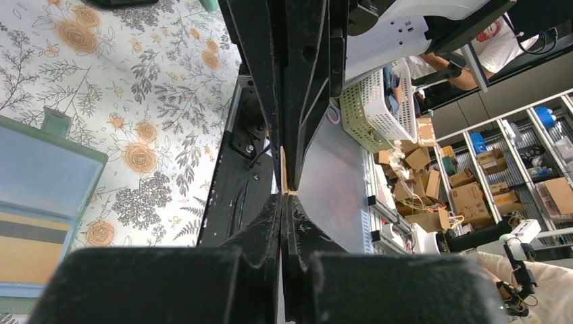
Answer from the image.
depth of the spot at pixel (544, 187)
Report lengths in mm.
3271 mm

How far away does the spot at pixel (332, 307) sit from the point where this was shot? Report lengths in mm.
29 mm

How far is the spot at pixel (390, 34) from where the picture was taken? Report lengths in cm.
44.2 cm

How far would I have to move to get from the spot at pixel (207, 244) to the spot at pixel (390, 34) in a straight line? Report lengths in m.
0.414 m

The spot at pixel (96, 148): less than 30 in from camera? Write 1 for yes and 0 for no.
1

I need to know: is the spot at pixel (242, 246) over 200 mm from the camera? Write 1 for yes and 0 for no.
0

